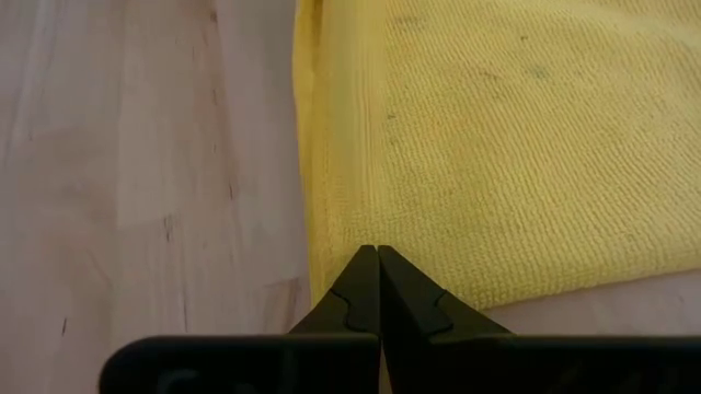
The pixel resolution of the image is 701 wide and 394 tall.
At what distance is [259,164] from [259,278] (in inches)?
1.57

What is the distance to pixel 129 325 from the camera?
4.18 inches

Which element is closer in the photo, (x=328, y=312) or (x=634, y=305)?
(x=328, y=312)

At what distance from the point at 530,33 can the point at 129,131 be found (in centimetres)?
15.9

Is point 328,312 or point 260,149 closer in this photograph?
point 328,312

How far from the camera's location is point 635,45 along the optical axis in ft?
0.424

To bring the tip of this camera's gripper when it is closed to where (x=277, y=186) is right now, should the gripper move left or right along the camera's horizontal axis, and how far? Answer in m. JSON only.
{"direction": "left", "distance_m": 0.035}

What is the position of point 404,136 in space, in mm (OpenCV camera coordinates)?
(18, -21, 118)

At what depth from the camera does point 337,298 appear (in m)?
0.072

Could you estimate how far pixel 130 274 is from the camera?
0.369ft

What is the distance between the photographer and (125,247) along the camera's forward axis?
11.6 cm

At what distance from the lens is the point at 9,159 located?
13.1 cm

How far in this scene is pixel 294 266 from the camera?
0.347ft

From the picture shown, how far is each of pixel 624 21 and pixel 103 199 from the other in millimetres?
203

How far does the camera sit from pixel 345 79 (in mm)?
130

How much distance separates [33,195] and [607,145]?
0.197 meters

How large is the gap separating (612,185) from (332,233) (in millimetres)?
87

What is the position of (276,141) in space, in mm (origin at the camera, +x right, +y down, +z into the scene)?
(-27, -20, 127)

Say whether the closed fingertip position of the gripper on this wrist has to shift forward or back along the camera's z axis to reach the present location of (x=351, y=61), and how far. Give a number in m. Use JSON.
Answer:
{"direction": "forward", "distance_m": 0.024}

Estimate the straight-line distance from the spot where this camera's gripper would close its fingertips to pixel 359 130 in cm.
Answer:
4.3

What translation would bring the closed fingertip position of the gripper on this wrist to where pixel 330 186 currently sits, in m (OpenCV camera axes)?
(-0.017, -0.022, 0.003)

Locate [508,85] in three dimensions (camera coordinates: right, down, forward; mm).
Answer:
(56, -40, 126)

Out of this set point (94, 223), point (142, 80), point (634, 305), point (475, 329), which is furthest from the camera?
point (142, 80)

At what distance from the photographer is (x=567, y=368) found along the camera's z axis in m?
0.037

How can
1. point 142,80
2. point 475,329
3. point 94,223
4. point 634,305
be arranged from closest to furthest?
point 475,329
point 634,305
point 94,223
point 142,80

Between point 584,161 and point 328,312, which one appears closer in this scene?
point 328,312

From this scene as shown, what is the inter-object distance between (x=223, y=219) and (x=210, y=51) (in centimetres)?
7.8
